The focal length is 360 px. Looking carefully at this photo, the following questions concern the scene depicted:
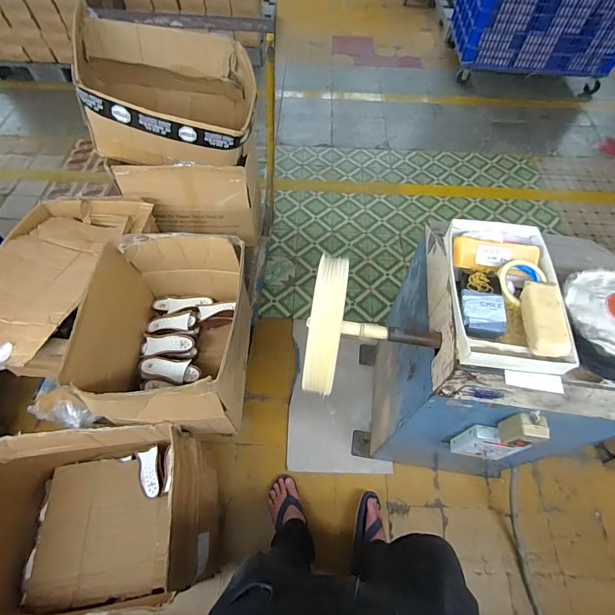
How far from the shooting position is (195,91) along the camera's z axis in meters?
1.454

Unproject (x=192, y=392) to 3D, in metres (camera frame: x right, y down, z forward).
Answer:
(-0.282, 0.209, 0.883)

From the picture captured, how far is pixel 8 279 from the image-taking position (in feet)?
3.939

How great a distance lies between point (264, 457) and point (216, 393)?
28.32 inches

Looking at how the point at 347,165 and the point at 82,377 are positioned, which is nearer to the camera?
the point at 82,377

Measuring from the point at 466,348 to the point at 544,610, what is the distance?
1365 millimetres

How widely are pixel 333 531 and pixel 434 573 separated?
77.2cm

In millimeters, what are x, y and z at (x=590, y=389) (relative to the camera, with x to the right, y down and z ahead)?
(500, 145, 632)

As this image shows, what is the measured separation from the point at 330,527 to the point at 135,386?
35.57 inches

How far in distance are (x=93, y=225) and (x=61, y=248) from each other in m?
0.185

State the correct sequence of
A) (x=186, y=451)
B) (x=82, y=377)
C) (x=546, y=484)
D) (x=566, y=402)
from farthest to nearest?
(x=546, y=484) > (x=186, y=451) > (x=82, y=377) > (x=566, y=402)

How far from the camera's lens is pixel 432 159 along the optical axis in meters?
2.612

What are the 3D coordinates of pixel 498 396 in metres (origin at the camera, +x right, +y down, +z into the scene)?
(0.386, 0.181, 0.725)

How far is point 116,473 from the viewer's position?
1347 mm

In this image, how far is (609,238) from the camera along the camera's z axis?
7.372 feet

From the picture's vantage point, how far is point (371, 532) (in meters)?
1.282

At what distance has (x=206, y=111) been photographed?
152.0 centimetres

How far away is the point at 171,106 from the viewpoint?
4.872 ft

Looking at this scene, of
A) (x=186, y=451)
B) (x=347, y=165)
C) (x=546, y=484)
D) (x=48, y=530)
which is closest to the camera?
(x=186, y=451)

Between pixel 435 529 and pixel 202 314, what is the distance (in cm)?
123.6

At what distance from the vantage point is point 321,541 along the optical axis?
1354 mm

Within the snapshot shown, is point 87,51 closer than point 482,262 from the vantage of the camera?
No

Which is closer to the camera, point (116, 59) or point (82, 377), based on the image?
point (82, 377)
